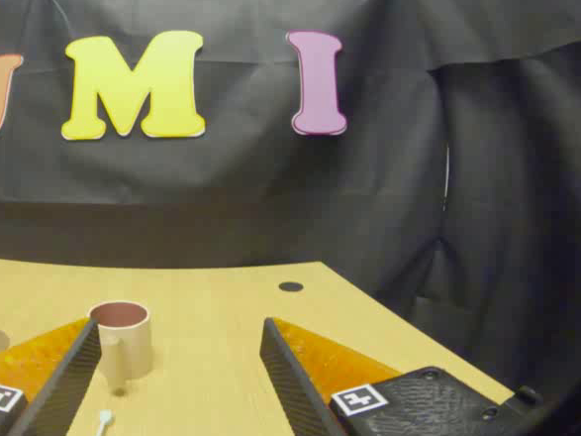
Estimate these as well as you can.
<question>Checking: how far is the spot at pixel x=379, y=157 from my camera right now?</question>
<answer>80.7 cm or so.</answer>
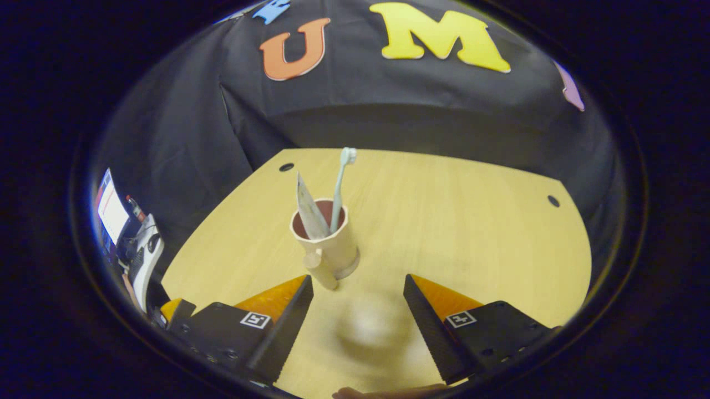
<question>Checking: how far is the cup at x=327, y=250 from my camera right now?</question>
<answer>18.4 cm or so.</answer>
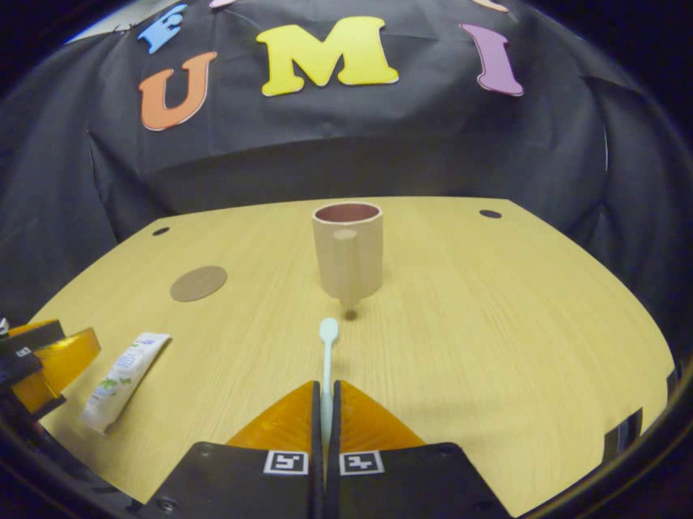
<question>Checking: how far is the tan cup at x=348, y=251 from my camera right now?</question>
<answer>22.2 cm or so.</answer>
